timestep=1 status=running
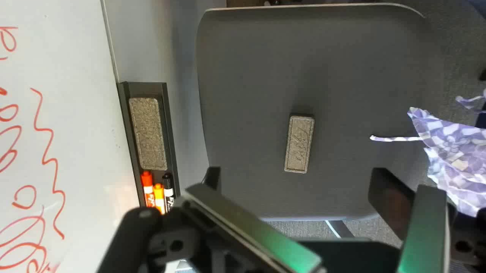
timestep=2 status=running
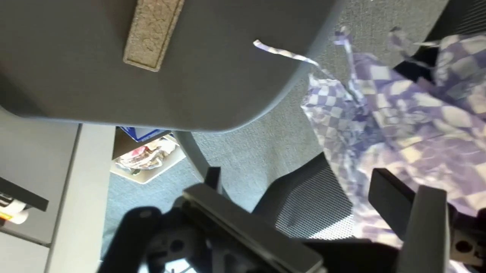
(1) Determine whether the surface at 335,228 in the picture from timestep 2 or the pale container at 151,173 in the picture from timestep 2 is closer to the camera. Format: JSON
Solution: {"estimate": "surface at 335,228 in the picture from timestep 2"}
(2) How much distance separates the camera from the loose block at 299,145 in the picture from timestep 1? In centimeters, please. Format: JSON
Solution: {"estimate_cm": 59.1}
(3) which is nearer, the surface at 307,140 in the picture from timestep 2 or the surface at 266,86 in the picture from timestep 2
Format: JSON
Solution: {"estimate": "surface at 266,86 in the picture from timestep 2"}
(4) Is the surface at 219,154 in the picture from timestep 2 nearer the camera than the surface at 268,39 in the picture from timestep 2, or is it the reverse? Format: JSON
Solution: {"estimate": "surface at 268,39 in the picture from timestep 2"}
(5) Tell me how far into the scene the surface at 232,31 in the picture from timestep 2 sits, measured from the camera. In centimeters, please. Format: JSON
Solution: {"estimate_cm": 39.9}
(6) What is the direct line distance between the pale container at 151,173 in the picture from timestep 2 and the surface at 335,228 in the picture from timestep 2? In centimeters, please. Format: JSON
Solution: {"estimate_cm": 133.8}
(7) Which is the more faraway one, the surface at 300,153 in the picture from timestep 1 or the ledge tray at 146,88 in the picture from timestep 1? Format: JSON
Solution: {"estimate": "surface at 300,153 in the picture from timestep 1"}
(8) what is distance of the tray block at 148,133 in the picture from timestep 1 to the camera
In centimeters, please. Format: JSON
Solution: {"estimate_cm": 46.7}
